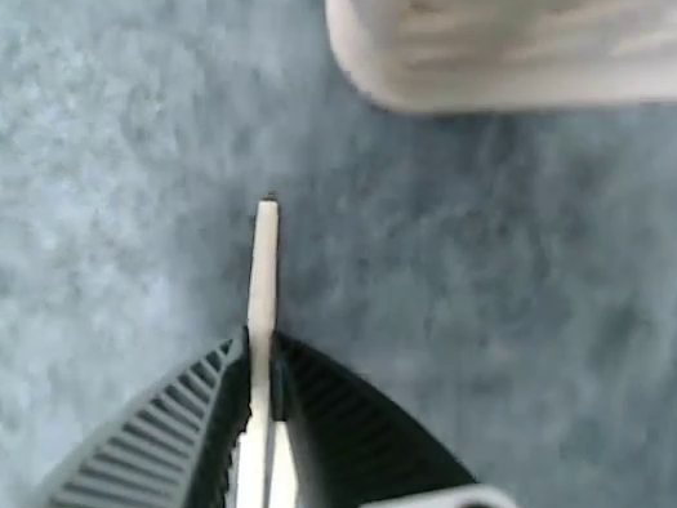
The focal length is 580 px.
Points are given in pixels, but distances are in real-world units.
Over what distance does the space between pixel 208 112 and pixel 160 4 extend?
0.022 meters

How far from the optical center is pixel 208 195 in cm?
11.8

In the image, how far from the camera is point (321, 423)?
3.73 inches

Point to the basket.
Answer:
[517, 16]

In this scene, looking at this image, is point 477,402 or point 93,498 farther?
point 477,402

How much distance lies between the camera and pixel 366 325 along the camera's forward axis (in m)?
0.122

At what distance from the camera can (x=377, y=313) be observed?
12.1 centimetres

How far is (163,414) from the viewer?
0.092 metres

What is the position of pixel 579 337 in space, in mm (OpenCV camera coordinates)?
(48, 17, 121)

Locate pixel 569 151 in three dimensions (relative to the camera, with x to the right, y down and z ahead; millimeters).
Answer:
(44, -20, 114)

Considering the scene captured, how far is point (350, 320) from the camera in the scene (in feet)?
0.399

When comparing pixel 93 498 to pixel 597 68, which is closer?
pixel 93 498

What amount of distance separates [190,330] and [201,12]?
0.065 meters

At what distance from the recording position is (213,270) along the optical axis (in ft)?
0.397

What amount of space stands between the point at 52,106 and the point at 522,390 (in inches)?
4.43

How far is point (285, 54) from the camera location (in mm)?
112

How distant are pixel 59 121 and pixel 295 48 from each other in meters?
0.051
